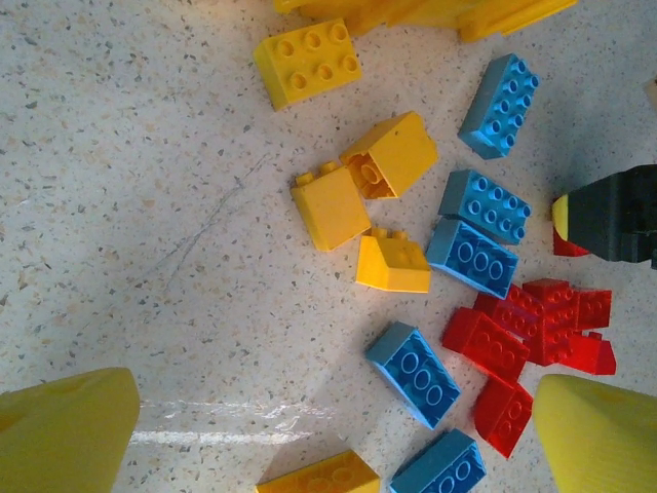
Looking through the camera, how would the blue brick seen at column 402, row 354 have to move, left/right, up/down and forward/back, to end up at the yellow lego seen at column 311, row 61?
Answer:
2.1 inches left, 6.2 inches up, 1.5 inches back.
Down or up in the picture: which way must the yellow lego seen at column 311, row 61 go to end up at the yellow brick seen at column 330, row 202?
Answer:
Down.
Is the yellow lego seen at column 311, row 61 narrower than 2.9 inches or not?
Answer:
Yes.
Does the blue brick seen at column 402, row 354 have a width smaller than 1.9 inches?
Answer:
Yes.
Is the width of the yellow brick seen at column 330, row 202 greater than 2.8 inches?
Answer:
No.
